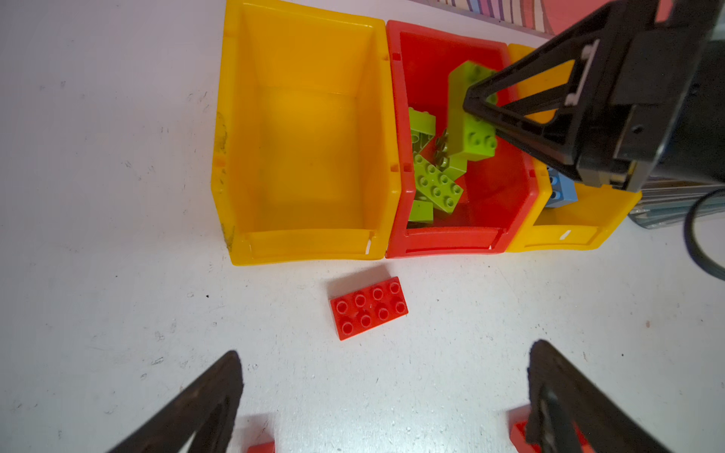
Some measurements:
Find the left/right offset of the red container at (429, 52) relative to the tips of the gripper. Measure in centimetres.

Should be 6 cm to the right.

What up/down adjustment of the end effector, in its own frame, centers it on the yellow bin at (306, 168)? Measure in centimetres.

Move the gripper 2 cm up.

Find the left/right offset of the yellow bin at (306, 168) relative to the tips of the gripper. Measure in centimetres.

Should be 5 cm to the left.

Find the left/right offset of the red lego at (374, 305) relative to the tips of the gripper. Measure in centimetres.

Should be 1 cm to the right.

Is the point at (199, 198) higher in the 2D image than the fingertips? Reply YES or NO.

YES.

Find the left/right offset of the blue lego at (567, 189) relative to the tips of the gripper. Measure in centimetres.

Should be 22 cm to the right.

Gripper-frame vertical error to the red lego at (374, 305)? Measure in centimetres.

It's 7 cm down in the gripper's frame.

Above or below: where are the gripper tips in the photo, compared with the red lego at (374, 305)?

The gripper tips appear below the red lego at (374, 305) in the photo.

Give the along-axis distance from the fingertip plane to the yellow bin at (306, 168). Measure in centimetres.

The yellow bin at (306, 168): 18 cm.

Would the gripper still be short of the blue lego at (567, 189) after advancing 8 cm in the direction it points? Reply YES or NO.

YES

